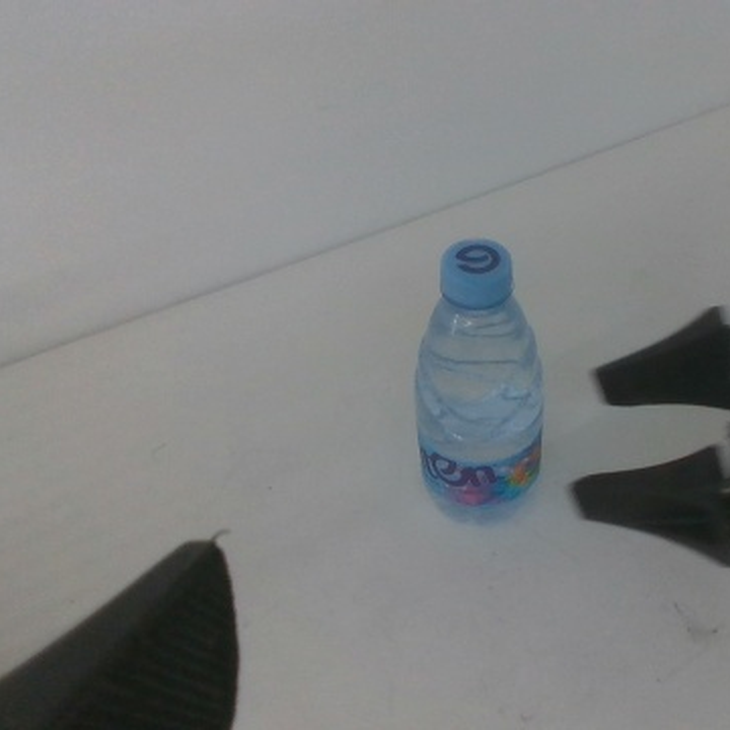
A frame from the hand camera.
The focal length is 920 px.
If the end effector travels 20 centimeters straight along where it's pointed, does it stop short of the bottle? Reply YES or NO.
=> YES
